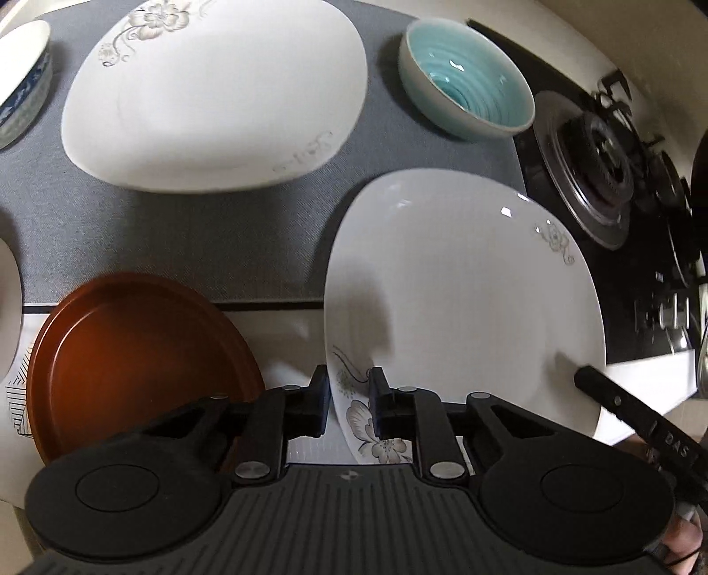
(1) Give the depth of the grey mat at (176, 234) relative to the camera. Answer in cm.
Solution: 16.8
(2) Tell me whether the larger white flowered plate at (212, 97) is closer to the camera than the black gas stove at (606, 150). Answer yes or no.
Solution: yes
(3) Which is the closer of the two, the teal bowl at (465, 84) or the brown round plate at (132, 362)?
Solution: brown round plate
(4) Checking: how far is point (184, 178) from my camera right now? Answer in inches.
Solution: 5.8
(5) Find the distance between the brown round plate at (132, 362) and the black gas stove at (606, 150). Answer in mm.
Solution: 464
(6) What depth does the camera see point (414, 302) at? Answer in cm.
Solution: 18.3
